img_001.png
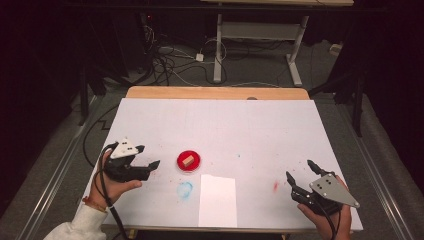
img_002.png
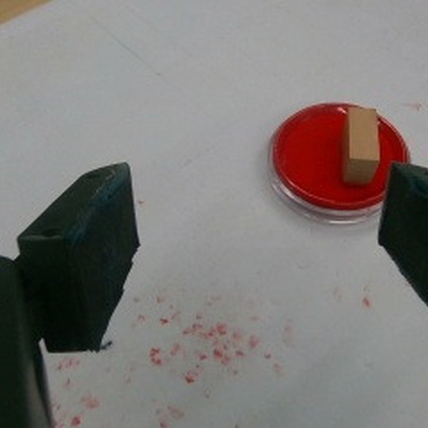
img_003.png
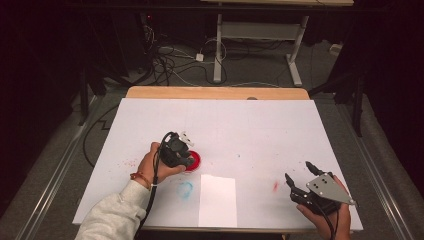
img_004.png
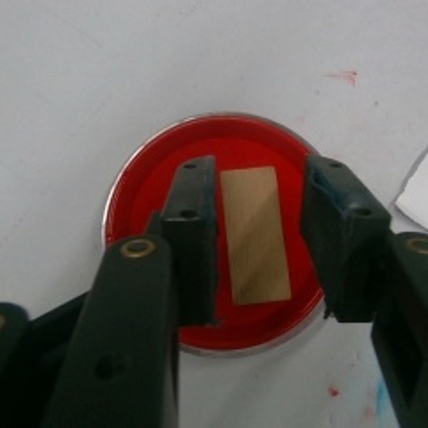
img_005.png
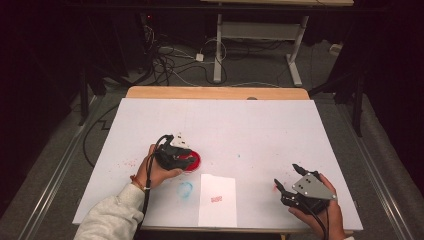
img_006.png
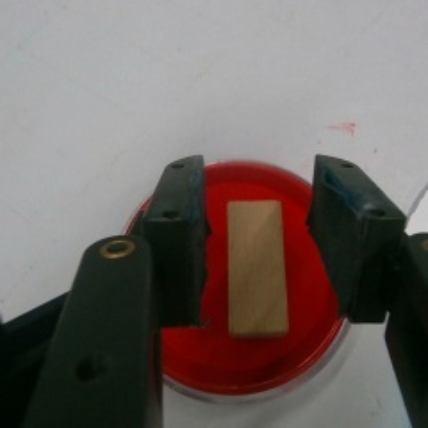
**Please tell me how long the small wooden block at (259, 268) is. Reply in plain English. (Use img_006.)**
The span of the small wooden block at (259, 268) along its longest direction is 0.036 m.

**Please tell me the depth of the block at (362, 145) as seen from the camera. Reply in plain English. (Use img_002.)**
The block at (362, 145) has a depth from the camera of 0.192 m.

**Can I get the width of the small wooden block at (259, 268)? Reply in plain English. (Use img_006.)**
The real width of the small wooden block at (259, 268) is roughly 0.014 m.

